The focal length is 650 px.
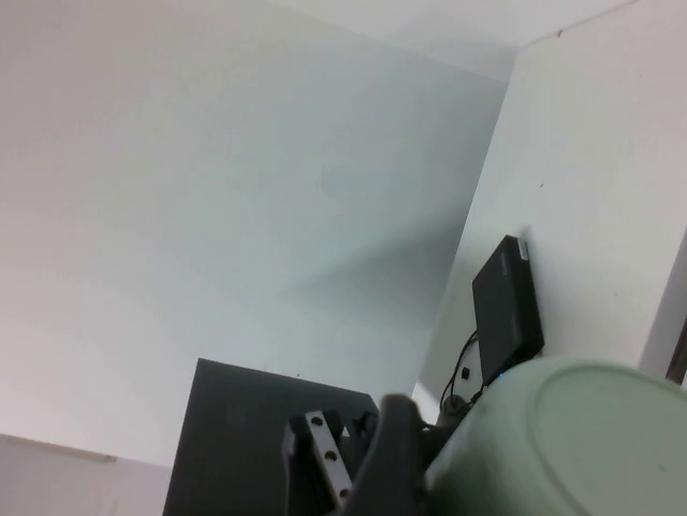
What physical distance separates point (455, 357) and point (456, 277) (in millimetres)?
151

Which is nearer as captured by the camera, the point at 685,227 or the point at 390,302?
the point at 685,227

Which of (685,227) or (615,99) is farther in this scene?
(615,99)

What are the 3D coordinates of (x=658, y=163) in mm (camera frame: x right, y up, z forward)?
(338, 107, 683)

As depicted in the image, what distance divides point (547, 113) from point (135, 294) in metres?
0.825

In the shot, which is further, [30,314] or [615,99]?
[30,314]

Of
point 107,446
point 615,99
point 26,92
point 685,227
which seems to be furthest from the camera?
point 107,446

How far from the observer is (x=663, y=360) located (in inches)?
24.95

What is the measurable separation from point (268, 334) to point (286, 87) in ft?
1.626

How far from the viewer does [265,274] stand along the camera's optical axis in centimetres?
131.1

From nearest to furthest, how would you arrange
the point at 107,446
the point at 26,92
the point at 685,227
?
the point at 685,227, the point at 26,92, the point at 107,446

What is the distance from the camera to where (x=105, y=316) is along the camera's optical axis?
1.287 metres

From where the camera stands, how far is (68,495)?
167.7 centimetres

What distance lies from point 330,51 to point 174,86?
296mm

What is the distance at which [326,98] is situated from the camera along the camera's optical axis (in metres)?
1.246

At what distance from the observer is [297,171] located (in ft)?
4.171

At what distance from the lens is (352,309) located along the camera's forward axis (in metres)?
1.352

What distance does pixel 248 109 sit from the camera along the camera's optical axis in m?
1.228

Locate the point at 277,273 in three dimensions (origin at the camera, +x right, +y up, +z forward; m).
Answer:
(-0.117, -0.015, 1.313)

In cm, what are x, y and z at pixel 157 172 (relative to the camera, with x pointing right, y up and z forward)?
(-33.7, 17.8, 123.5)

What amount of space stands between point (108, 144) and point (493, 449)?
123.1 centimetres

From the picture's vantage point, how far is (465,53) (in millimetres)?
1199

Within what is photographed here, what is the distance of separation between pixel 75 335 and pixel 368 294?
59.0cm
